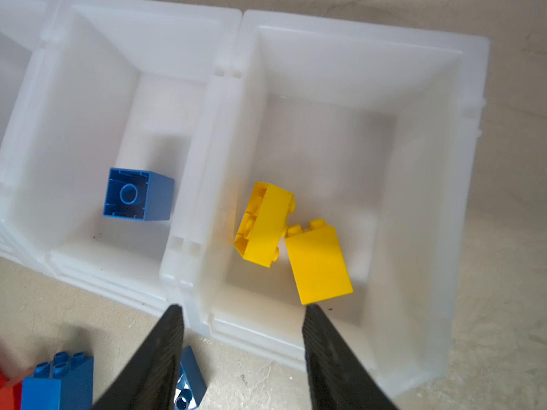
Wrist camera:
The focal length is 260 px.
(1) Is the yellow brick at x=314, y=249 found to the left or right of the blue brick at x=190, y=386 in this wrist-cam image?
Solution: right
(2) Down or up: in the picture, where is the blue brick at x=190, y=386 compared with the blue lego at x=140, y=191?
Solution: down
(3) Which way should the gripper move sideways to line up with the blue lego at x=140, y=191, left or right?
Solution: left
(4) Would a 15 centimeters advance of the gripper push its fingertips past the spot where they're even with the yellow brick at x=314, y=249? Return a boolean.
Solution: true
